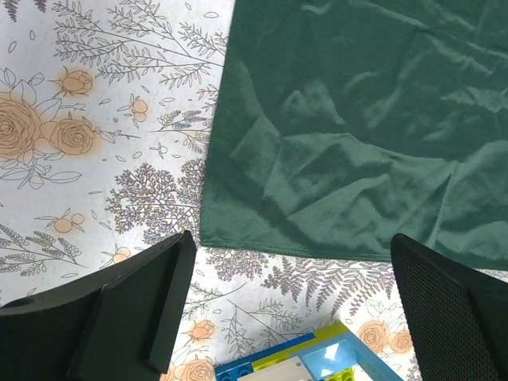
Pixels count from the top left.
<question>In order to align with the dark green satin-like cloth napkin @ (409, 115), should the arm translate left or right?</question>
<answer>right</answer>
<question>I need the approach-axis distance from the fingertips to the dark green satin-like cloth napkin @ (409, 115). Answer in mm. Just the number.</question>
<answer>198</answer>
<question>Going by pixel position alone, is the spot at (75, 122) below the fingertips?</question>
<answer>no</answer>
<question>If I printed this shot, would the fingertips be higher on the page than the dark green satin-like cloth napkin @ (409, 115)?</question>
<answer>no</answer>
